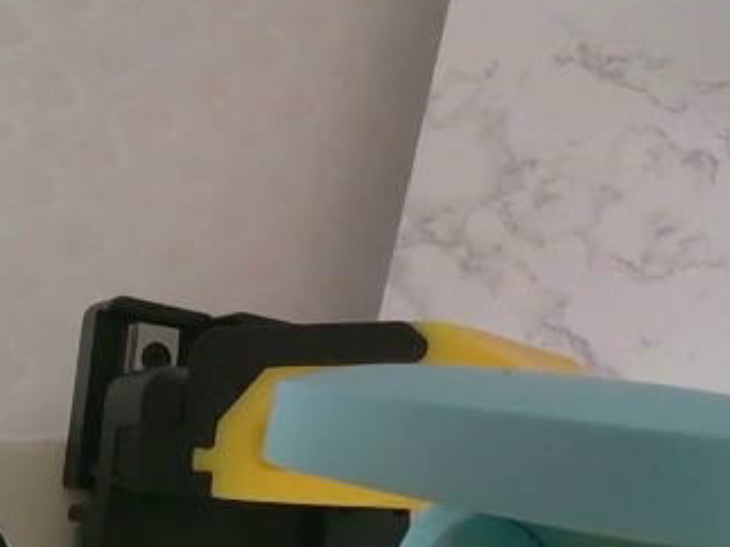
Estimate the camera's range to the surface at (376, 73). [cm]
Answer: 74.8 centimetres, roughly.
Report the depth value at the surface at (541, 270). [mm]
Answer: Close to 561 millimetres.
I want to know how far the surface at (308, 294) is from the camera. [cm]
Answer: The camera is 75.5 centimetres from the surface at (308, 294).
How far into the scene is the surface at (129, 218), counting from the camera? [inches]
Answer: I'd estimate 26.2 inches.
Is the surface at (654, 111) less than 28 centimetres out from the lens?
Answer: No.
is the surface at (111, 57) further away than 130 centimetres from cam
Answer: No.
